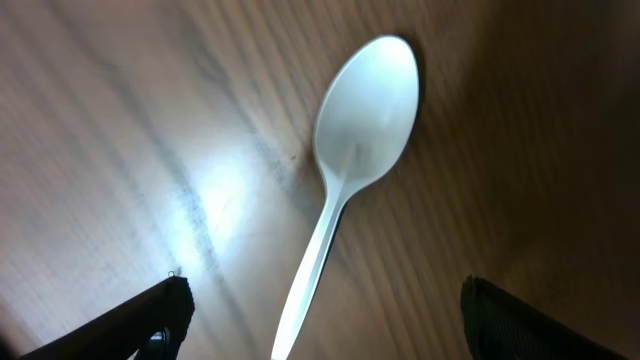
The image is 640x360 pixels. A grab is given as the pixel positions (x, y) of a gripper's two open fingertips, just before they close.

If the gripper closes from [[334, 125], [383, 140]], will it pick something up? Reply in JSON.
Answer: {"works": false, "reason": "too_narrow"}

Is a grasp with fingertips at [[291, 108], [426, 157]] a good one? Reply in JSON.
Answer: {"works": true}

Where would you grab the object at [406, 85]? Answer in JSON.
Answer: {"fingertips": [[296, 99], [427, 150]]}

